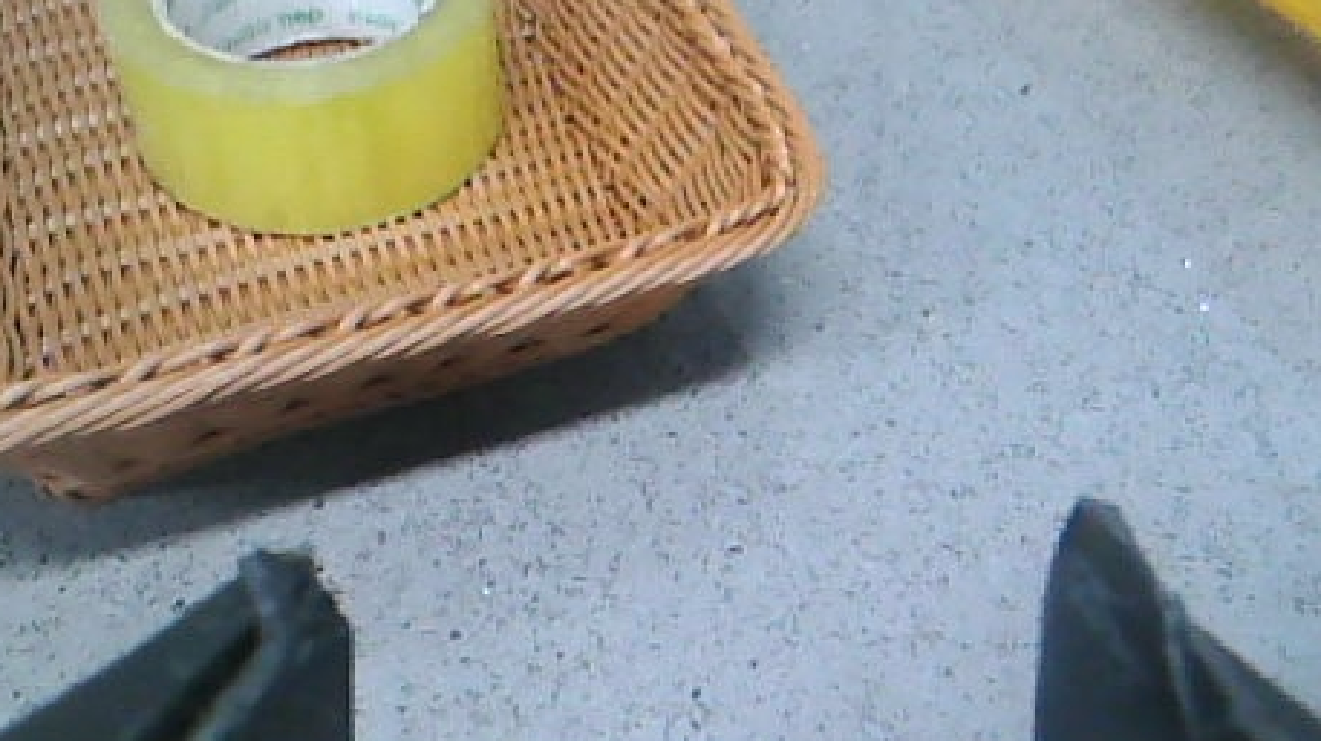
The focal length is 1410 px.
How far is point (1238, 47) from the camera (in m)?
0.509
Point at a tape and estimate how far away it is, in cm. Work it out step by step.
Pixel: (330, 142)
Endpoints: (119, 75), (495, 37)
Size in pixels = √((495 - 119)² + (75 - 37)²) = 378 px
Actual size ≈ 10.2 cm
Distance = focal length · actual size / size in pixels = 1410 · 10.2 / 378 = 38.0 cm
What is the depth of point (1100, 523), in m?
0.110
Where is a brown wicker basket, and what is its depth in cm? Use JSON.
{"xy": [15, 307], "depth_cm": 39.0}
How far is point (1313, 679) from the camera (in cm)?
34.4
